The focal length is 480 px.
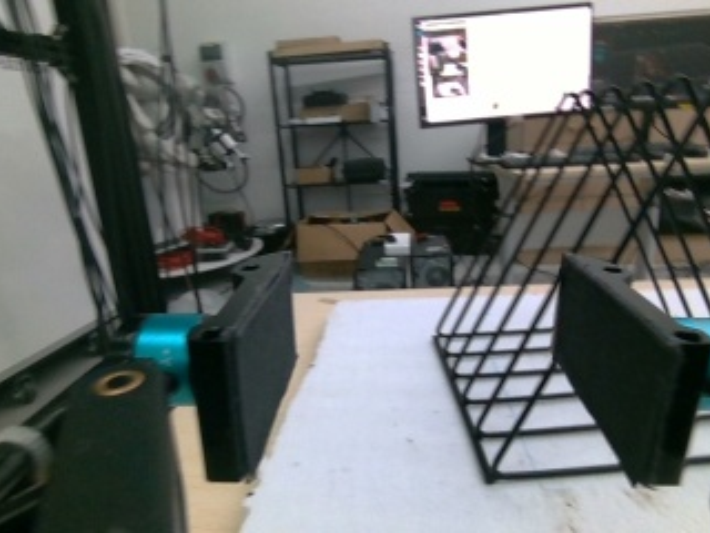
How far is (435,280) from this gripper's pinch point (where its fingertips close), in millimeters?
1693

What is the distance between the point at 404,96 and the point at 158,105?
58.63 inches

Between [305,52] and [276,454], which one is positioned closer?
[276,454]

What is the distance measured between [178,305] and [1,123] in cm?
109.4

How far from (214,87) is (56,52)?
7.836 feet

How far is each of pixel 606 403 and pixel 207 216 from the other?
356.7 cm

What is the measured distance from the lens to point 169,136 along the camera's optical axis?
8.576 feet

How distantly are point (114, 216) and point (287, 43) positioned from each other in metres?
2.086

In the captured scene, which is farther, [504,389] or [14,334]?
[14,334]

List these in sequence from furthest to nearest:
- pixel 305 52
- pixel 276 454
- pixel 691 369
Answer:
1. pixel 305 52
2. pixel 276 454
3. pixel 691 369

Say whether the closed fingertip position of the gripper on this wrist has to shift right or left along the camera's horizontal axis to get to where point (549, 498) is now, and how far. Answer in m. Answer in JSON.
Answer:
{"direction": "right", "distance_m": 0.072}

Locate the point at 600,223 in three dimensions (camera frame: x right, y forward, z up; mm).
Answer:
(991, 1889, 175)

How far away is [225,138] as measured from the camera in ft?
9.307

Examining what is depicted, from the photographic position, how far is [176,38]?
3240mm

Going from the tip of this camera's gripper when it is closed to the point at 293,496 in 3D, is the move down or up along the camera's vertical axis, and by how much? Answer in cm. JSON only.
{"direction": "down", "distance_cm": 10.2}

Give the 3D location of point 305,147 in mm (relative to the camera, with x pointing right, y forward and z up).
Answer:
(-344, 3377, 830)

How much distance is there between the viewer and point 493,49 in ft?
5.308

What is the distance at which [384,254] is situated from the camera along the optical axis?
1696 millimetres

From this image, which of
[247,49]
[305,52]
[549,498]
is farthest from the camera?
[247,49]

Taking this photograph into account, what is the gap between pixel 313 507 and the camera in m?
0.220

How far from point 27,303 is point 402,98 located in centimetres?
237.0

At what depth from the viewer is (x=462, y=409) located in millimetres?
280

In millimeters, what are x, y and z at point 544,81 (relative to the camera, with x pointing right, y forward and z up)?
(666, 1645, 650)

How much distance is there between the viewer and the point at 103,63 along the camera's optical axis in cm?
106.0

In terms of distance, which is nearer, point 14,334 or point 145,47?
point 14,334

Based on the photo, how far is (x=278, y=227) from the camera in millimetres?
3257

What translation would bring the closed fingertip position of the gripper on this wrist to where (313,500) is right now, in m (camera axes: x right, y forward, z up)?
(-0.035, 0.112, -0.103)
